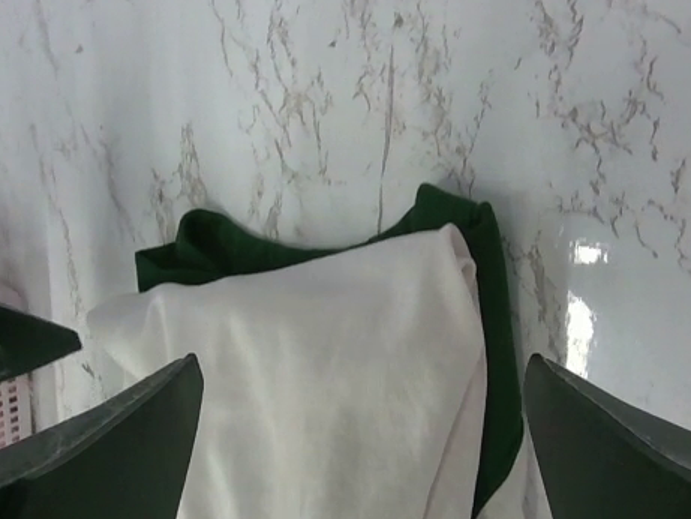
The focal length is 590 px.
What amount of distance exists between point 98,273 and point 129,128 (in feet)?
0.400

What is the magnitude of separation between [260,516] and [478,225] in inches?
5.10

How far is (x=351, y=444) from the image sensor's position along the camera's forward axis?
19.5cm

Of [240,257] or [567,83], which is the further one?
[240,257]

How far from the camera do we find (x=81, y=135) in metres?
0.453

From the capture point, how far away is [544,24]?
20.2 centimetres

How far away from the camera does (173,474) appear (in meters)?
0.126

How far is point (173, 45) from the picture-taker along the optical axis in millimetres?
357

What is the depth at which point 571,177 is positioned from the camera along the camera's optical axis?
7.85 inches

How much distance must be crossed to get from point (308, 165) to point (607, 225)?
0.146 meters

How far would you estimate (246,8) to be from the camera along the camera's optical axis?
0.308 meters

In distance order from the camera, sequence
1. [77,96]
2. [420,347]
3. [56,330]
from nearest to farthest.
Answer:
[420,347] < [56,330] < [77,96]

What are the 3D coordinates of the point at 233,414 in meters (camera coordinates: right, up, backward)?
(-0.043, -0.060, -0.226)

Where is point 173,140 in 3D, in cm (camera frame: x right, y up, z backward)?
(-10.5, 7.2, -36.6)

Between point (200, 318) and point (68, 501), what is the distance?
171mm

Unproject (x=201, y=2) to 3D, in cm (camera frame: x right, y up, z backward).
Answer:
(-7.9, 14.2, -33.3)

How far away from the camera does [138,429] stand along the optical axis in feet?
0.360

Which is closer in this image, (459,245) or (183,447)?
(183,447)

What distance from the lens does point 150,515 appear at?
0.373 feet

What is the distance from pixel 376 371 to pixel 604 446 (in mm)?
106

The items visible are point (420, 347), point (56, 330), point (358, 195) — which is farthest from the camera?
point (56, 330)

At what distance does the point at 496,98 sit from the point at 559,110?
0.025 meters

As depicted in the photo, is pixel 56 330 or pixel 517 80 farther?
pixel 56 330
